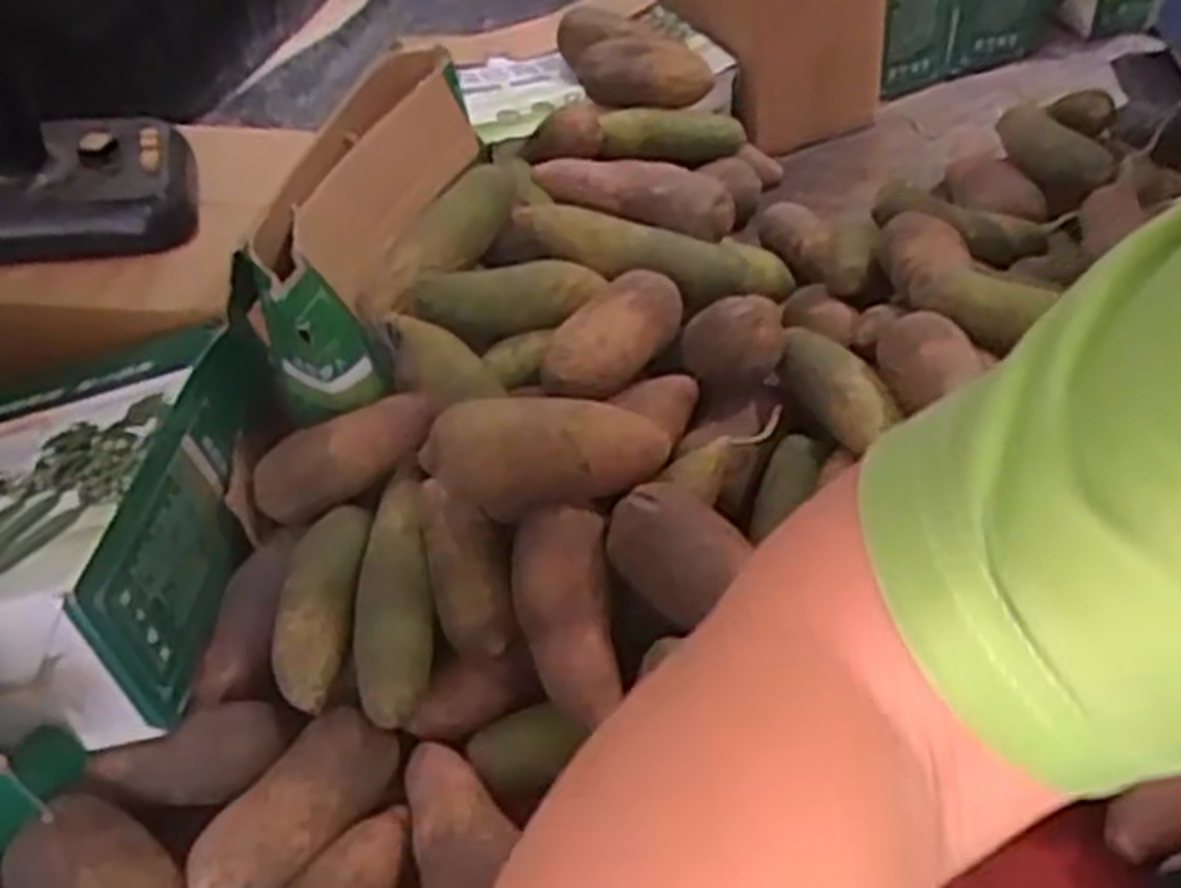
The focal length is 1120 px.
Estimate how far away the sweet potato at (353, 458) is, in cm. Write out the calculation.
Edges: (255, 501), (433, 407)
Physical span ≈ 15.9 cm
Span in pixels = sqrt((433 - 255)^2 + (501 - 407)^2) = 201 px
Depth = focal length * physical span / span in pixels = 1120 * 15.9 / 201 = 88.6 cm
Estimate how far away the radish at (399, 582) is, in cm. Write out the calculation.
Edges: (394, 474), (392, 729)
Physical span ≈ 18.4 cm
Span in pixels = sqrt((394 - 392)^2 + (729 - 474)^2) = 255 px
Depth = focal length * physical span / span in pixels = 1120 * 18.4 / 255 = 80.8 cm
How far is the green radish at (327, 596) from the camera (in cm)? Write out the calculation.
Edges: (341, 506), (302, 712)
Physical span ≈ 15.2 cm
Span in pixels = sqrt((341 - 302)^2 + (712 - 506)^2) = 210 px
Depth = focal length * physical span / span in pixels = 1120 * 15.2 / 210 = 81.1 cm
